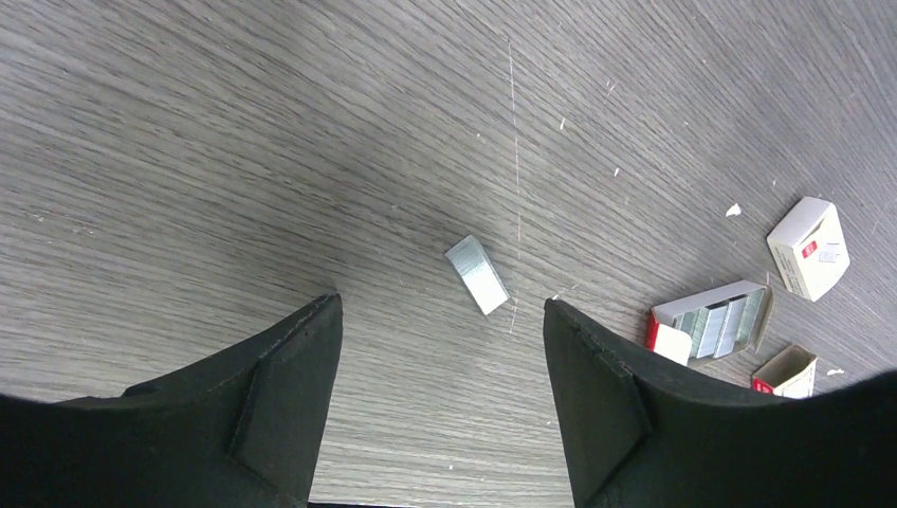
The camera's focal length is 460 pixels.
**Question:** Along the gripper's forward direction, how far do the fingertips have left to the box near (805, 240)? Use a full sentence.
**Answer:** Looking down the gripper's axis, the fingertips are behind the box near (805, 240) by 6.8cm.

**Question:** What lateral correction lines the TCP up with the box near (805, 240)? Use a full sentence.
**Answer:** With respect to the gripper tips, the lateral displacement of the box near (805, 240) is 18.1cm to the right.

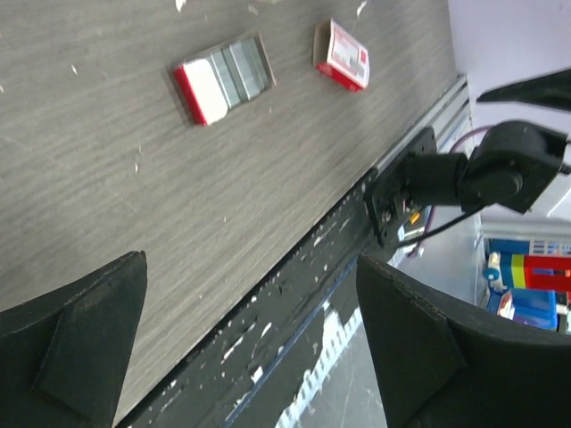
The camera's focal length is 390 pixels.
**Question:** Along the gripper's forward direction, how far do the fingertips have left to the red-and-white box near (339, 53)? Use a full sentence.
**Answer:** Looking down the gripper's axis, the fingertips are behind the red-and-white box near (339, 53) by 23.6cm.

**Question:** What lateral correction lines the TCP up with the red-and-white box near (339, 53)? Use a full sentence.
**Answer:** With respect to the gripper tips, the lateral displacement of the red-and-white box near (339, 53) is 7.3cm to the right.

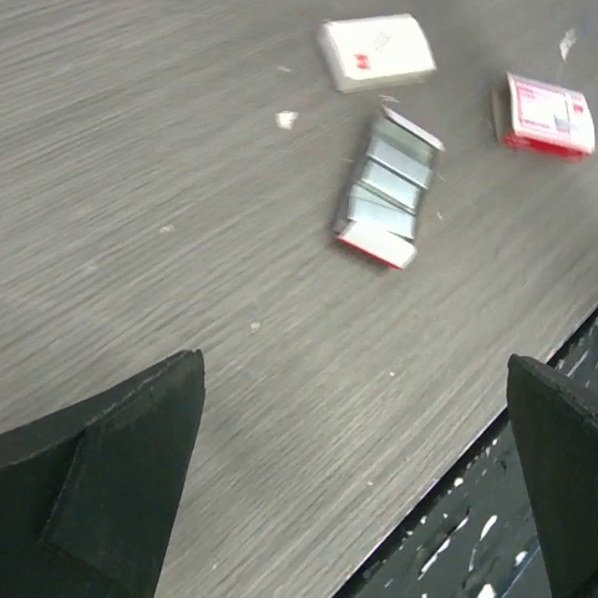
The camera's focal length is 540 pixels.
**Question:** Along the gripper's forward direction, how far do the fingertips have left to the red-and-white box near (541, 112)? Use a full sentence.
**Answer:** Looking down the gripper's axis, the fingertips are behind the red-and-white box near (541, 112) by 21.8cm.

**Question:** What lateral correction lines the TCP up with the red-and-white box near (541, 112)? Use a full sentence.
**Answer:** With respect to the gripper tips, the lateral displacement of the red-and-white box near (541, 112) is 11.2cm to the right.

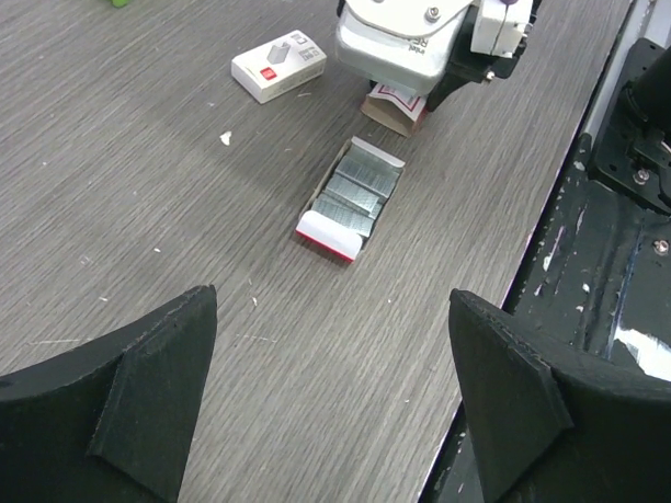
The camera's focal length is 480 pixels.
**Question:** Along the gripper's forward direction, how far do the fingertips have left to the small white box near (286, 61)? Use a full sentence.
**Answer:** Looking down the gripper's axis, the fingertips are behind the small white box near (286, 61) by 20.0cm.

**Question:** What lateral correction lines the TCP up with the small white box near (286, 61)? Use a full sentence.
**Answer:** With respect to the gripper tips, the lateral displacement of the small white box near (286, 61) is 3.1cm to the left.

